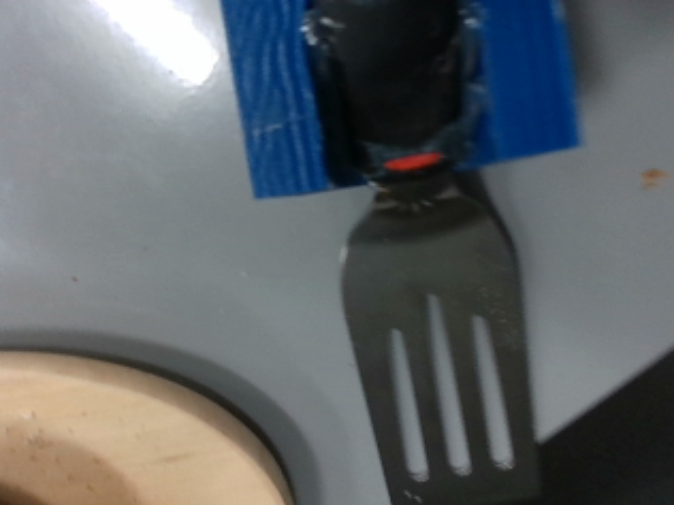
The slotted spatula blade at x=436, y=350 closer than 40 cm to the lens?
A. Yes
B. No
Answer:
A. Yes
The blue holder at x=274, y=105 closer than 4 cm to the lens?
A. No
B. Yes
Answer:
A. No
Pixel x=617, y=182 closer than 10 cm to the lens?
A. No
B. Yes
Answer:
A. No
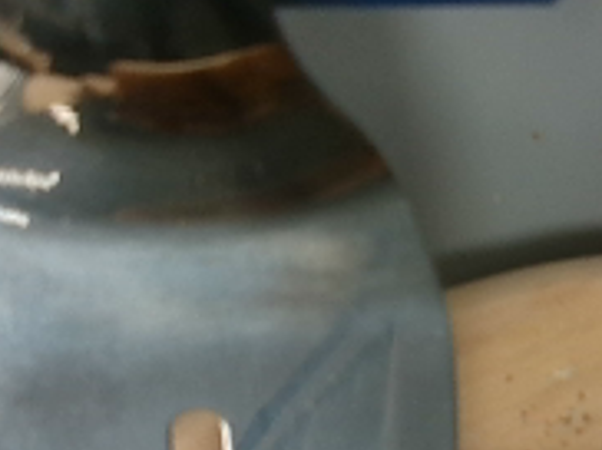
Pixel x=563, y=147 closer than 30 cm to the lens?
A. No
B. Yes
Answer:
B. Yes
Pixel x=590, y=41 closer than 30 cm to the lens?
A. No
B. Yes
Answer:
B. Yes
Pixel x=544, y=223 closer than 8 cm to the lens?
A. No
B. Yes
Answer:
A. No
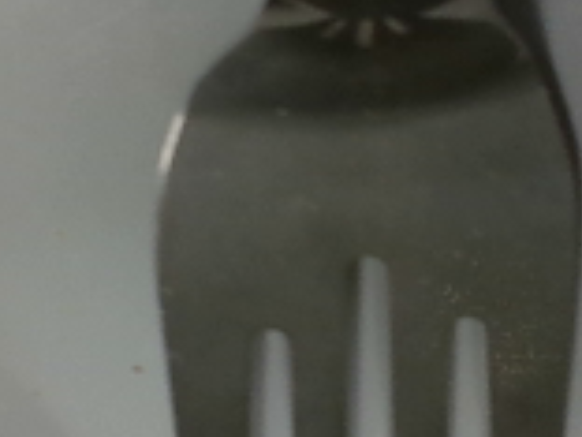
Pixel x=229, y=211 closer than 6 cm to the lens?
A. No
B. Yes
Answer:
A. No
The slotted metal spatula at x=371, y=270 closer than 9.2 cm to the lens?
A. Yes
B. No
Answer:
B. No
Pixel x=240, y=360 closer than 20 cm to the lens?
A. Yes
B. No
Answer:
A. Yes
